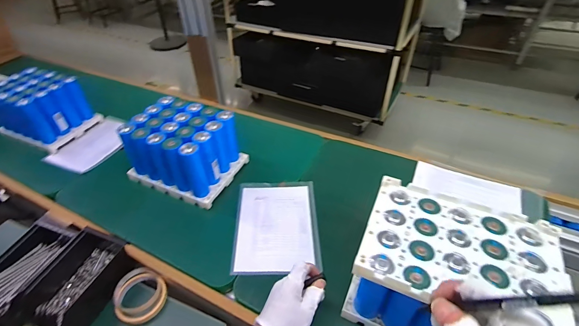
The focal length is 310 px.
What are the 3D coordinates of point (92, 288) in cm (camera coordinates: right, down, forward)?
(-34.4, 21.9, 51.5)

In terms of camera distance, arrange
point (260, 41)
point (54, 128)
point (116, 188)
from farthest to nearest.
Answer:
1. point (260, 41)
2. point (54, 128)
3. point (116, 188)

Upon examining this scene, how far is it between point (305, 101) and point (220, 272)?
6.387ft

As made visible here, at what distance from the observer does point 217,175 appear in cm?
68.9

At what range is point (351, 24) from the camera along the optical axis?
7.761 feet

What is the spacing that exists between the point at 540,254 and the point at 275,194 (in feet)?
1.509

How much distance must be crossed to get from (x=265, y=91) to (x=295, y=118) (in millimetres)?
330

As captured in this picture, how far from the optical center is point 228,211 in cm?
69.8

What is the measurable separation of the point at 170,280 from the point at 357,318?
34.9 cm

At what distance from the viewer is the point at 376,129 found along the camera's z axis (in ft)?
9.286

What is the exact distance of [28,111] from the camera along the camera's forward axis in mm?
777

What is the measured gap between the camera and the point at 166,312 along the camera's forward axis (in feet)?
1.834

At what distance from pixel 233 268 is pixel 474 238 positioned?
1.268ft

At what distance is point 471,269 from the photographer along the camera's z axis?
0.402 meters

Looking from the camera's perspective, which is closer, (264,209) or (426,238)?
(426,238)

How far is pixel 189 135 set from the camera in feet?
2.055

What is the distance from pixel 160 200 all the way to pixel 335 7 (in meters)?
2.081

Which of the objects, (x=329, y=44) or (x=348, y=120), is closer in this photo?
(x=329, y=44)

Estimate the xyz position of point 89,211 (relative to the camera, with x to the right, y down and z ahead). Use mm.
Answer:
(-488, 118, 721)

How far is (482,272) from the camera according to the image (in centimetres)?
40.2

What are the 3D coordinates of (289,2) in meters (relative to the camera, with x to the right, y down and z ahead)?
(-0.005, -1.137, 2.199)

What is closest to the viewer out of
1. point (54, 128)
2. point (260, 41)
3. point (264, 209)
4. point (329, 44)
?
point (264, 209)

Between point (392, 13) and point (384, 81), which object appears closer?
point (384, 81)
